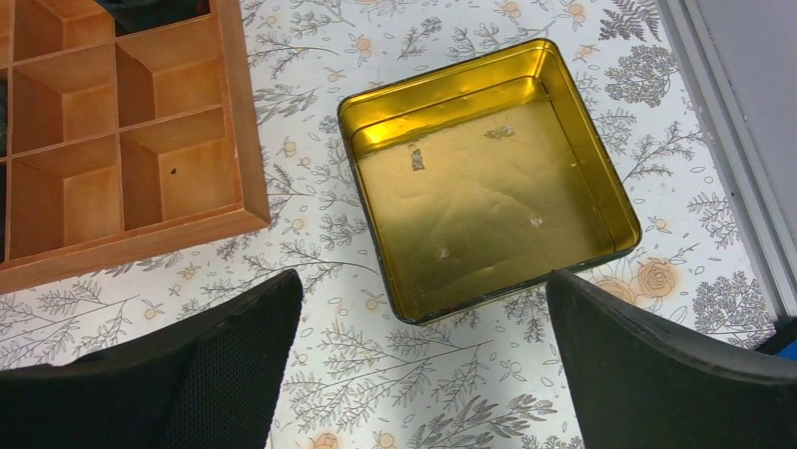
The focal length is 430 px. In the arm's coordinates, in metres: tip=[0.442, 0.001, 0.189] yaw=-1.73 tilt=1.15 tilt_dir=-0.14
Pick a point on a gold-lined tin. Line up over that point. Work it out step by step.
Gold-lined tin: at (498, 206)
Spot straight below the gripper: (439, 311)
Error right in the picture ≈ 0.045 m
Error up in the picture ≈ 0.084 m
Picture right, in the arm's axes = (cos(yaw), sin(yaw)) = (cos(-1.73), sin(-1.73)) = (-0.159, -0.987)
Picture up, in the arm's axes = (-sin(yaw), cos(yaw)) = (0.987, -0.159)
Move = error right · picture right + error up · picture up = 0.045 · (-0.159, -0.987) + 0.084 · (0.987, -0.159) = (0.076, -0.058) m
Target = tip + move = (0.442, 0.001) + (0.076, -0.058) = (0.518, -0.057) m
Length of the move = √(0.076² + (-0.058)²) = 0.096 m
Lined up already (within 0.02 m)? 0.096 ≥ 0.02, so no
